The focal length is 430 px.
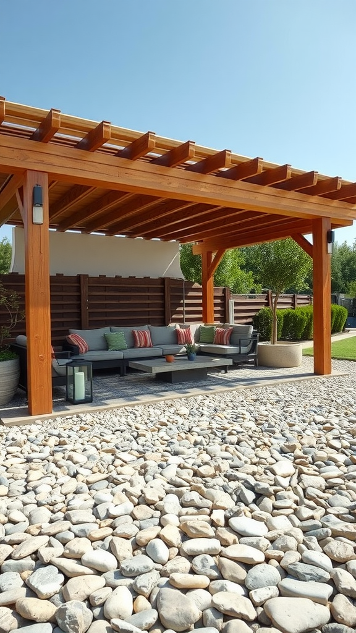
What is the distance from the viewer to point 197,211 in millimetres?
7410

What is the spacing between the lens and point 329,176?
6297 millimetres

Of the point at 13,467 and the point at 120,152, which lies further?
the point at 120,152

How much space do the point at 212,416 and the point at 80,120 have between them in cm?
344

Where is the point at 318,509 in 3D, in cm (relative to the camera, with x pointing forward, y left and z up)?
(257, -84, -115)

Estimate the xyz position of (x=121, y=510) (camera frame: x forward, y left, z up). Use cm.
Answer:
(257, 34, -116)

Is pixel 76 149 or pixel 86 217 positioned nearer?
pixel 76 149

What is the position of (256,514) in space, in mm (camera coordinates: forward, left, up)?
(2496, -458, -1152)

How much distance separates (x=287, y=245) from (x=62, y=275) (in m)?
4.77

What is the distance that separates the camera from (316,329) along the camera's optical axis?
725cm

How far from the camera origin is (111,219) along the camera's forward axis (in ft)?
26.0

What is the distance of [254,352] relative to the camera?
8.45 metres

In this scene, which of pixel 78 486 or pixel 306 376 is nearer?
pixel 78 486

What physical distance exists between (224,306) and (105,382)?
5011 millimetres

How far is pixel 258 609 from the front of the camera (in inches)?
68.9

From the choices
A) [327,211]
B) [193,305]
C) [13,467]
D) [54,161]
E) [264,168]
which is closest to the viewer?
[13,467]

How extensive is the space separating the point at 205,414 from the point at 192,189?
2.86m

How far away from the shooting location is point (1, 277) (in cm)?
798

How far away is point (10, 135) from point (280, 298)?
11.1m

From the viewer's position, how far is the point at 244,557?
205cm

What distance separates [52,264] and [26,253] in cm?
454

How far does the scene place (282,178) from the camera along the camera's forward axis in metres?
5.74

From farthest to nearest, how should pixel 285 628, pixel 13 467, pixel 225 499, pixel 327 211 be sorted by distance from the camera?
pixel 327 211 > pixel 13 467 > pixel 225 499 > pixel 285 628
